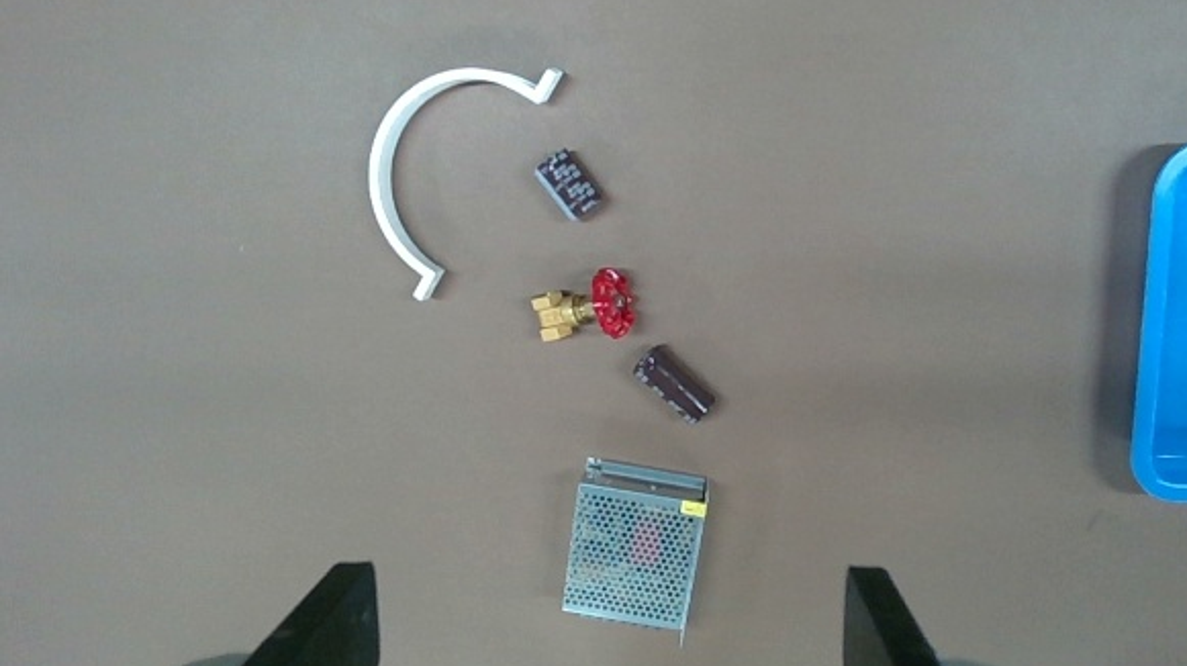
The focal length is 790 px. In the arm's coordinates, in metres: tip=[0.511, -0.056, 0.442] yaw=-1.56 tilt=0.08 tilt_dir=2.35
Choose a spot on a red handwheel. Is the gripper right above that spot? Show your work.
Red handwheel: at (609, 287)
Spot straight below the gripper: (682, 306)
Offset right in the picture ≈ -0.051 m
Offset up in the picture ≈ 0.020 m
Picture right, in the arm's axes = (cos(yaw), sin(yaw)) = (cos(-1.56), sin(-1.56)) = (0.011, -1.000)
Picture up, in the arm's axes = (-sin(yaw), cos(yaw)) = (1.000, 0.011)
Move = offset right × picture right + offset up × picture up = -0.051 × (0.011, -1.000) + 0.020 × (1.000, 0.011) = (0.019, 0.051) m
Goal = tip + move = (0.511, -0.056) + (0.019, 0.051) = (0.530, -0.005) m
Length of the move = √(0.019² + 0.051²) = 0.054 m
Lined up (within 0.02 m)? 0.054 ≥ 0.02, so no
